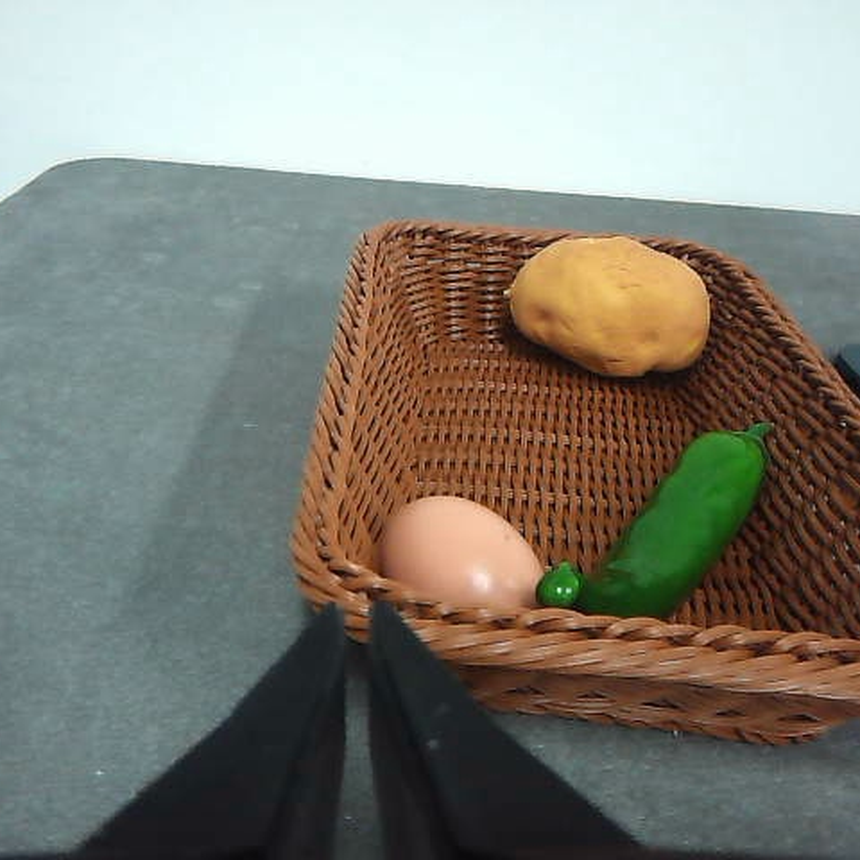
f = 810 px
If the egg @ [448, 547] were nudged slightly to the left from the camera's view, would the egg @ [448, 547] and the green pepper @ [676, 538] end up closer together or further apart?
Further apart.
To drag a cursor across this photo from the egg @ [448, 547] to the green pepper @ [676, 538], which way would you move the mouse, left or right?
Right.
Sorting detections by x descending, would the lumpy orange-yellow fruit @ [617, 305] come before or after an object sitting exactly at the image centre?
Before.
In photo terms, if a rope tied to the lumpy orange-yellow fruit @ [617, 305] is pulled rightwards, does the lumpy orange-yellow fruit @ [617, 305] move toward the centre or away from the centre?
Away from the centre.
In a selfie-style mirrored version of this photo, is the brown wicker basket @ [792, 644] on the right side?
No.
